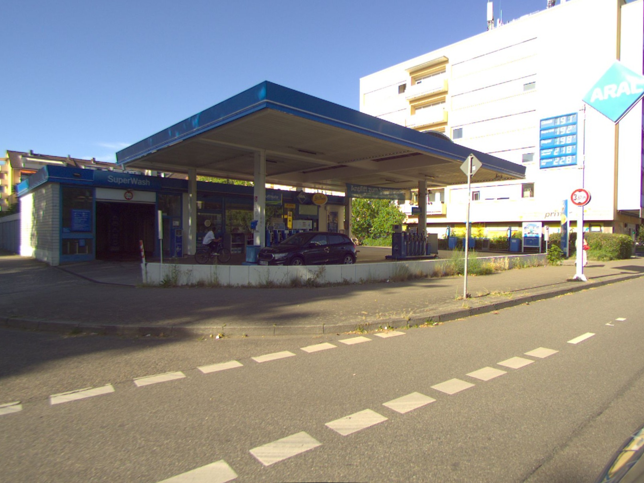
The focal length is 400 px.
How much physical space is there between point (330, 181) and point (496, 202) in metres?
18.5

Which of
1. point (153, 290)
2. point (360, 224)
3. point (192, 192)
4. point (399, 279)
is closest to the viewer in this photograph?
point (153, 290)

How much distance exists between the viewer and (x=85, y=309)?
7.30 m

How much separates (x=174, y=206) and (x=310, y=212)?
9036mm

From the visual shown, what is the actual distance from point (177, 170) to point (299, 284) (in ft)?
47.9

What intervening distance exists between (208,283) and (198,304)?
9.15 ft

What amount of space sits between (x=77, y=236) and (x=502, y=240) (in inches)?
1201

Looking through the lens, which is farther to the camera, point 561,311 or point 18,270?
point 18,270

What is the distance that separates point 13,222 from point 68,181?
53.0 feet

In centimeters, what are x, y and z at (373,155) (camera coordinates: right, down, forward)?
(223, -359, 1733)

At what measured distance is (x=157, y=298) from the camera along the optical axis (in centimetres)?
834

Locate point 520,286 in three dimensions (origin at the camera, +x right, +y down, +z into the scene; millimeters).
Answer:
(5493, 1202, 11057)

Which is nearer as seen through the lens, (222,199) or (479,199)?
(222,199)

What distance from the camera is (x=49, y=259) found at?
17475mm

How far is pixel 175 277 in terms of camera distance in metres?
10.7

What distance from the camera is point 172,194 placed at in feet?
71.7

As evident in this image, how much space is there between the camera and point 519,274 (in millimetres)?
14597

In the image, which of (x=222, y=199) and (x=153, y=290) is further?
(x=222, y=199)

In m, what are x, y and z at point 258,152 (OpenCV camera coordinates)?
(-2.55, -3.45, 16.01)

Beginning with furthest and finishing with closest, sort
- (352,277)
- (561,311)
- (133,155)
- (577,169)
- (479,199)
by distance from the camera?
(479,199) > (577,169) > (133,155) > (352,277) > (561,311)

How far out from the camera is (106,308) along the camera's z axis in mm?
7345

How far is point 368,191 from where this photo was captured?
1976 cm

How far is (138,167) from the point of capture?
20.8 metres
